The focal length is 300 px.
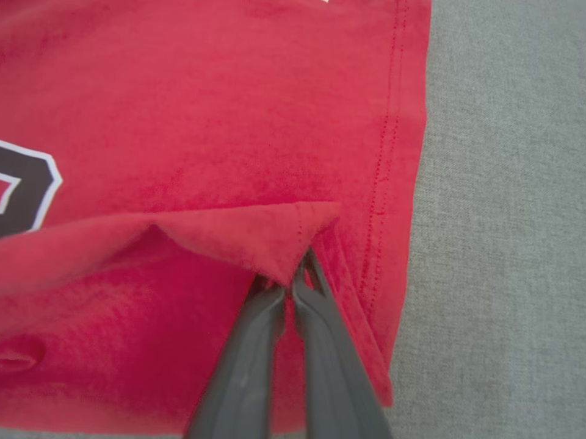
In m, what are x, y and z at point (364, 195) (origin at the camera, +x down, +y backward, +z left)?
(-0.010, -0.128, -0.031)

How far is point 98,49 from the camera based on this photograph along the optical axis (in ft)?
0.465

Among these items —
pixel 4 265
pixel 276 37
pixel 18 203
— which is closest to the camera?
pixel 4 265

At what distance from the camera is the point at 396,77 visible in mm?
151

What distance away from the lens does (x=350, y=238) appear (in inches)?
4.81

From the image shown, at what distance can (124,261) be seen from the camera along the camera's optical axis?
111 mm

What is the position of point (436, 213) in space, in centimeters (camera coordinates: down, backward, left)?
(-0.3, -13.1, -6.3)

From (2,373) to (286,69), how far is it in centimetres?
16.7

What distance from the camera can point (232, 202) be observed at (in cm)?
12.3

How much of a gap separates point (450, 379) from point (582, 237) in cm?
9.5

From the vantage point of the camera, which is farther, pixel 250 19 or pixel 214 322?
pixel 250 19

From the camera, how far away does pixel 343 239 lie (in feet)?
0.399

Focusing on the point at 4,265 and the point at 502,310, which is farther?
the point at 502,310

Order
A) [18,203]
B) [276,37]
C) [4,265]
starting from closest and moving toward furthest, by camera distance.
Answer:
[4,265] → [18,203] → [276,37]

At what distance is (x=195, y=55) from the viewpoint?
0.474 ft

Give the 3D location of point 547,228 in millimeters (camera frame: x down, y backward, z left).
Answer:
(4, -134, -118)

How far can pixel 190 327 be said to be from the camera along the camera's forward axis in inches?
4.31

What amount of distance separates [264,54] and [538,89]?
15.3cm

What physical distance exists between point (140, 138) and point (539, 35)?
0.242 meters

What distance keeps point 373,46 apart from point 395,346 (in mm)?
148

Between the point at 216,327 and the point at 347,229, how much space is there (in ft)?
0.206

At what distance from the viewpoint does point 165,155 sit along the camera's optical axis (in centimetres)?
12.9

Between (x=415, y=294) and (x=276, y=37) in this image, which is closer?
(x=415, y=294)
